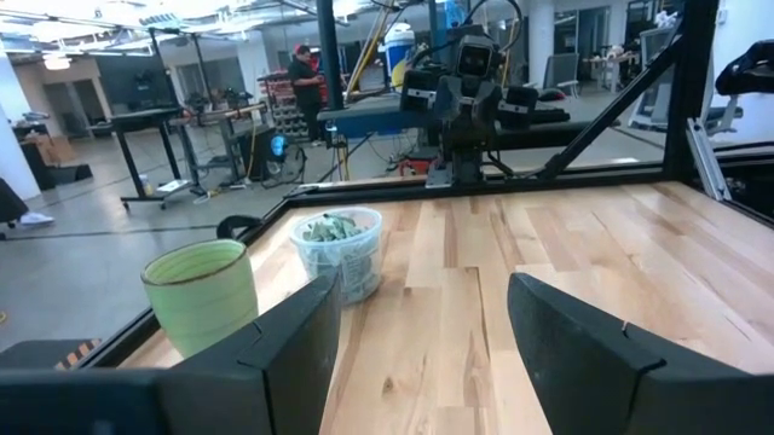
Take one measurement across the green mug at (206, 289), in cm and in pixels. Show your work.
Actual span ~ 7.7 cm
Opposite edges: (156, 315), (251, 268)
Span in the image = sqrt((251 - 156)**2 + (315 - 268)**2) = 106 px
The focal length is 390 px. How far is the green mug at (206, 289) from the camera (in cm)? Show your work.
Depth = focal length * actual span / span in the image = 390 * 7.7 / 106 = 28.3 cm
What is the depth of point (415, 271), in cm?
39.5
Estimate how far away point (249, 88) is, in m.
3.702
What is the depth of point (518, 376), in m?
0.267
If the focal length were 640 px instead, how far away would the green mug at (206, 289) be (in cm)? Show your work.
Depth = focal length * actual span / span in the image = 640 * 7.7 / 106 = 46.5 cm
